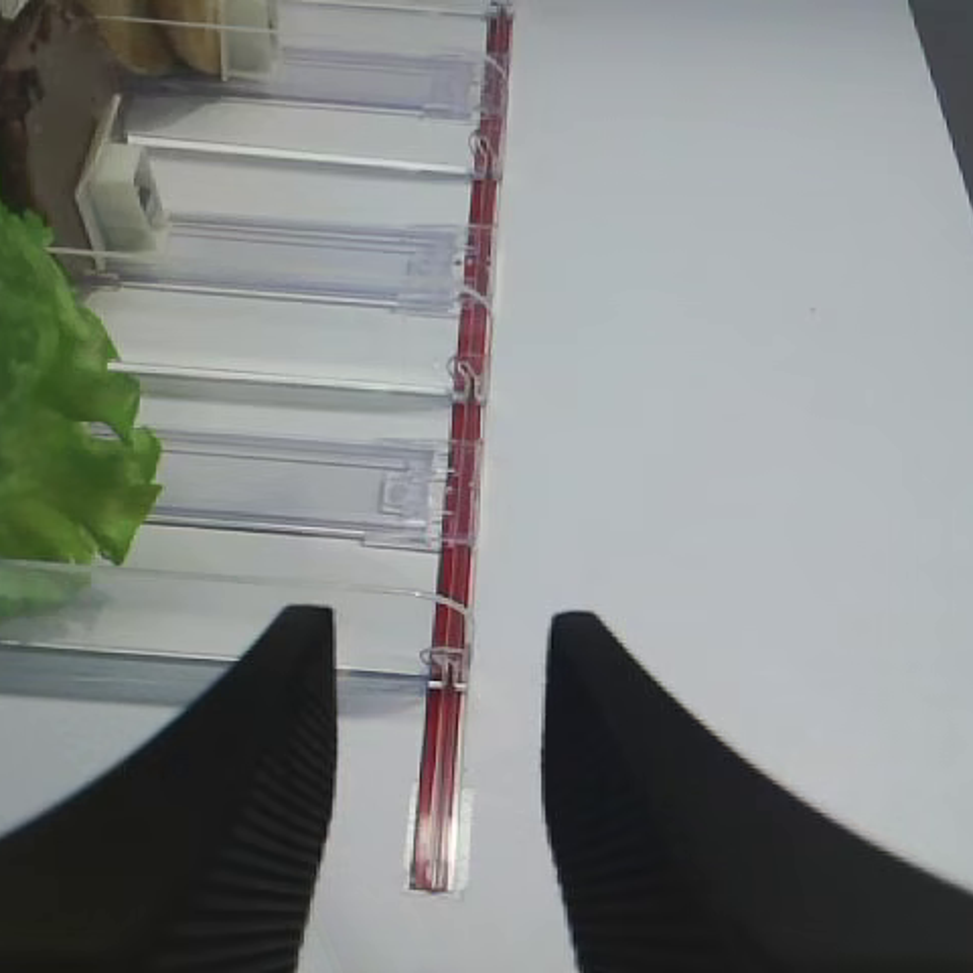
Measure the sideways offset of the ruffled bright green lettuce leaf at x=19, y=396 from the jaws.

left: 0.111 metres

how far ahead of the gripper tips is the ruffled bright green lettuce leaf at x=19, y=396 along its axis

0.141 metres

